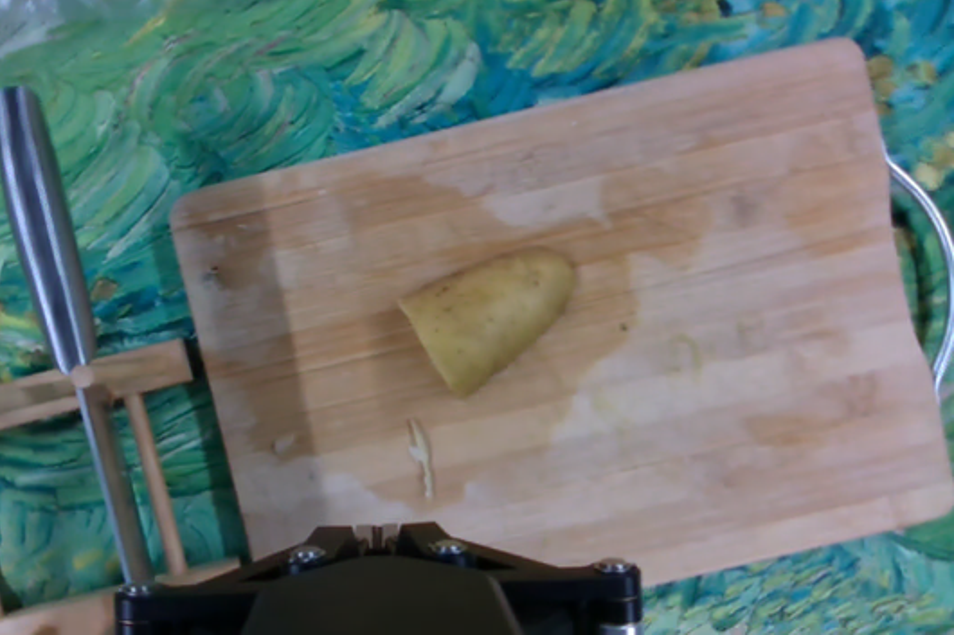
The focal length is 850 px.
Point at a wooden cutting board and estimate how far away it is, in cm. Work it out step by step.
Position in the image: (704, 436)
Opposite edges: (224, 431), (899, 275)
Size in the image = sqrt((899 - 224)^2 + (431 - 275)^2) = 693 px
True size: about 31.7 cm
Depth = focal length * true size / size in the image = 850 * 31.7 / 693 = 38.9 cm
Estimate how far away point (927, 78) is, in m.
0.415
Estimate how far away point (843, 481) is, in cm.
39.1
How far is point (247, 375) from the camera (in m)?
0.392
